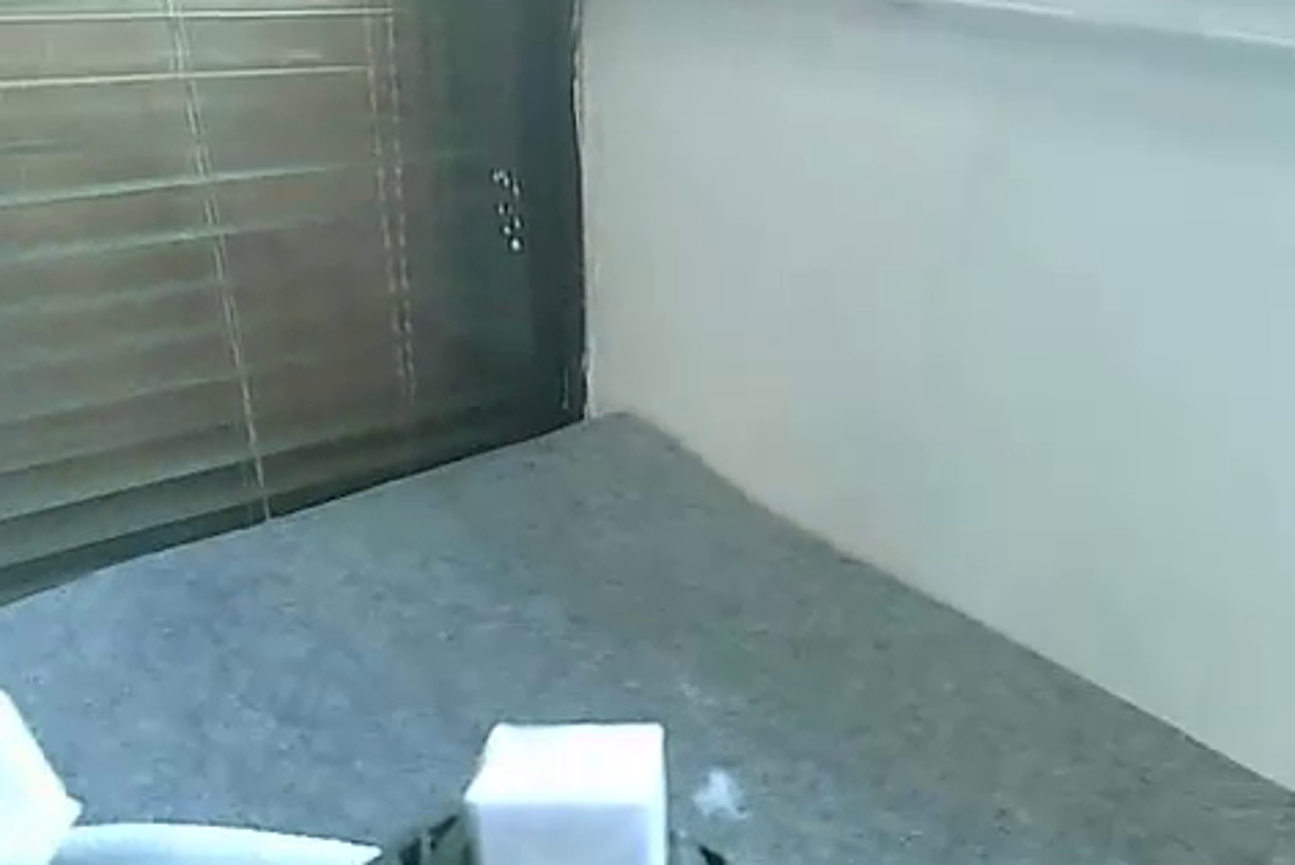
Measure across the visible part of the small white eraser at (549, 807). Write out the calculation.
True size ≈ 1.8 cm
Edge pixels: (467, 807), (665, 807)
Apparent size = 665 − 467 = 198 px
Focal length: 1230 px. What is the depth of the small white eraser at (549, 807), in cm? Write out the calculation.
Depth = focal length × true size / apparent size = 1230 × 1.8 / 198 = 11.2 cm
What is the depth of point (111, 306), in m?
0.56
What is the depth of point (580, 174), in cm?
64.3
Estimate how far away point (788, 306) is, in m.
0.56
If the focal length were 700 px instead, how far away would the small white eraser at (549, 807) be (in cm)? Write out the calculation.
Depth = focal length × true size / apparent size = 700 × 1.8 / 198 = 6.4 cm
